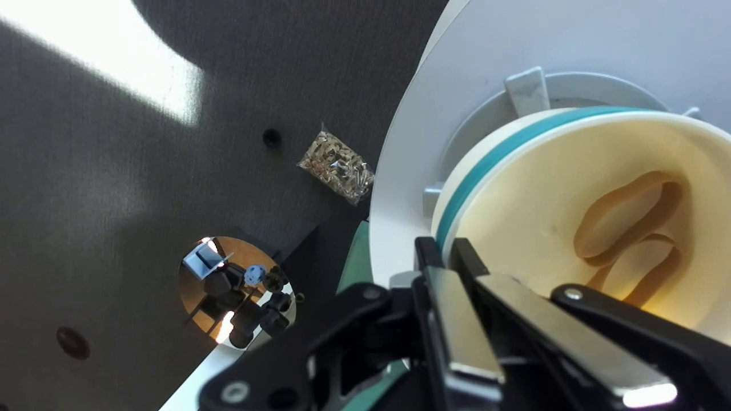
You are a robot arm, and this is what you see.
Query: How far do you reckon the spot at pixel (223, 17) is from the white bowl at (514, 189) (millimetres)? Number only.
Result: 1579
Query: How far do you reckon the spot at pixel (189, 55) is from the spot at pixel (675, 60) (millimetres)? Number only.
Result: 1679
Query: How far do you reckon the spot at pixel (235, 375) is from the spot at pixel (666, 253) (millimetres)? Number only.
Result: 181
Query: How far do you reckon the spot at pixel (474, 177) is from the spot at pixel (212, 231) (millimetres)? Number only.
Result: 1841
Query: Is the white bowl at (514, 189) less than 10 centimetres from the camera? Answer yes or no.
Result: no
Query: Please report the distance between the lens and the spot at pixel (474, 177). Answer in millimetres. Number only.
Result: 150
